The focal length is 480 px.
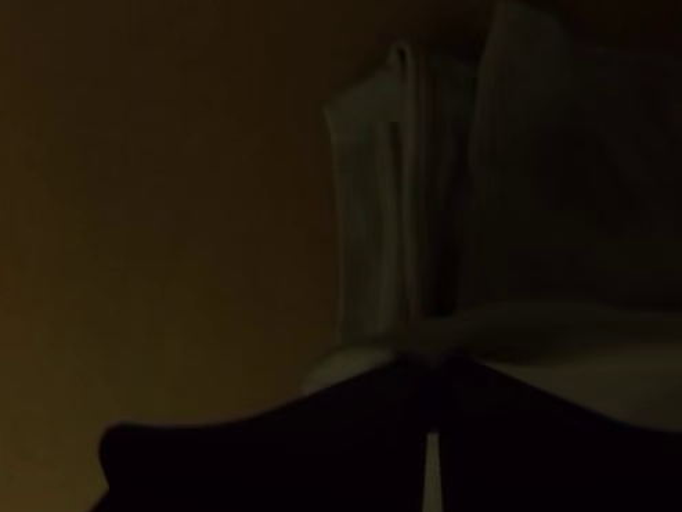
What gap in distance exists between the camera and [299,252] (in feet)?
0.671

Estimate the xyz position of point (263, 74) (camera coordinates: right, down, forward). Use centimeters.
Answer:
(-3.7, -8.0, 20.2)

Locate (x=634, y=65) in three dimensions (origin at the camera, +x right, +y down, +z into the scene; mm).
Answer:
(125, -84, 168)

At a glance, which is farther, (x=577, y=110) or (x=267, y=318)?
(x=267, y=318)

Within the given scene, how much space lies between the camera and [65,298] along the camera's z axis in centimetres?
21.8

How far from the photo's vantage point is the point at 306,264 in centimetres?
20.5

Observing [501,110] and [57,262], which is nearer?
[501,110]

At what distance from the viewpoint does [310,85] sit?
200 mm

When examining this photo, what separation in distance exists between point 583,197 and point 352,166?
0.092m

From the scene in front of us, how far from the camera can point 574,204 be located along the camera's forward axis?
16.3 cm

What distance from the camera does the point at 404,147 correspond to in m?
0.161

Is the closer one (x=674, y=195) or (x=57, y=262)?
(x=674, y=195)

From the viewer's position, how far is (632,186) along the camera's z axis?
16.2 centimetres

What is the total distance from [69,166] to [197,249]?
86mm

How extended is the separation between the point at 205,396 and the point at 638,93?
0.767 feet

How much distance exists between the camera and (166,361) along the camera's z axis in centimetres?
21.4

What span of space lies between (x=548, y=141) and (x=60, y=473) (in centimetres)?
30.8

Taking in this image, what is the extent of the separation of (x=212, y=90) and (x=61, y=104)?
9.2 centimetres

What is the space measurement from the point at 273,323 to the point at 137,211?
0.083 m

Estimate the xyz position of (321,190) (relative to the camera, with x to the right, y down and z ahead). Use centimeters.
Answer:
(-0.8, -2.8, 20.2)

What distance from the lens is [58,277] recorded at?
21.8 cm
